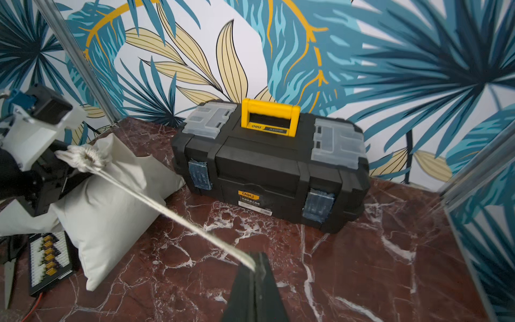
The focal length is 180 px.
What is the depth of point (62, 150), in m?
0.256
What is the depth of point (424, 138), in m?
0.450
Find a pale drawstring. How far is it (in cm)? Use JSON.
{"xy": [84, 158], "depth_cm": 26.9}
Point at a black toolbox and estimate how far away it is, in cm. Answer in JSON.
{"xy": [297, 177], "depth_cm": 32.7}
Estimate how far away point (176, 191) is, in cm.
50.9
